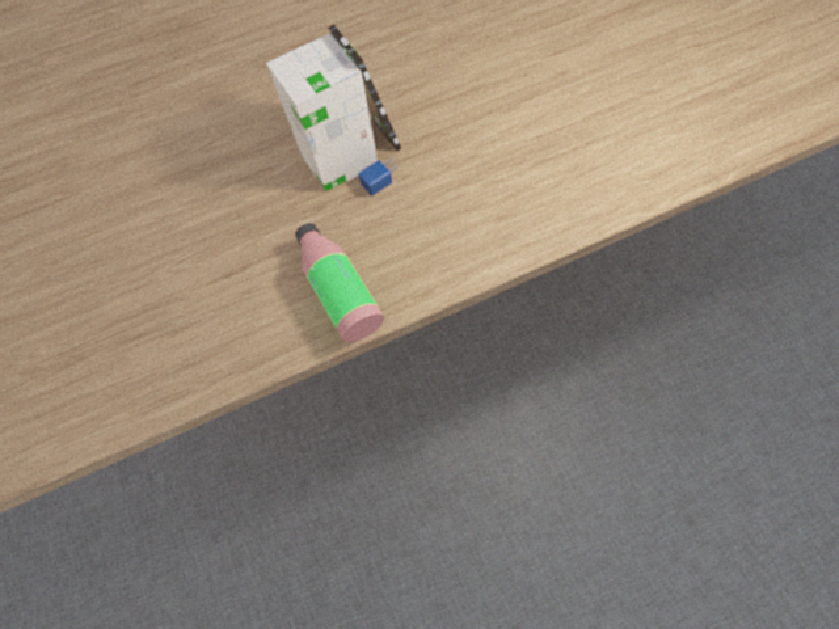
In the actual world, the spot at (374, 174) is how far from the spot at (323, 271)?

169 mm

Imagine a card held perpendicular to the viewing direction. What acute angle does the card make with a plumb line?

67 degrees

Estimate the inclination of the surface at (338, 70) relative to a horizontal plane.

0 degrees

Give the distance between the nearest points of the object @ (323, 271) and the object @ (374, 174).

90 mm

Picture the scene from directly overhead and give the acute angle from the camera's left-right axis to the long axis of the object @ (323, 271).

59 degrees

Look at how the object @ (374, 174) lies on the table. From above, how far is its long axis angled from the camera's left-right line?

38 degrees

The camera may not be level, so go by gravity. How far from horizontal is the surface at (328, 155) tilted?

90 degrees

